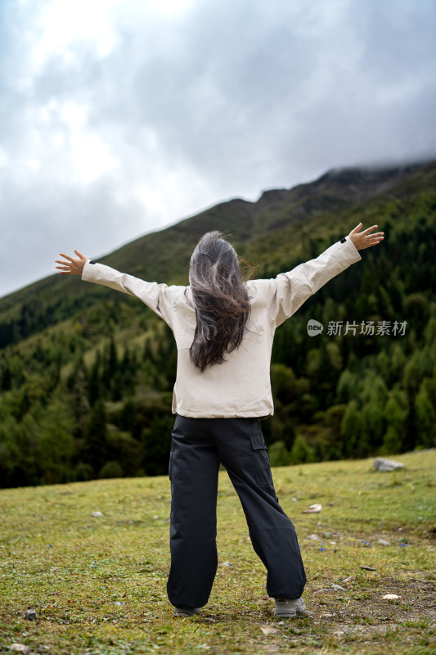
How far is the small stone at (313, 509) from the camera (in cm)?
934.0
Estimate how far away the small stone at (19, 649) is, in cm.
286.9
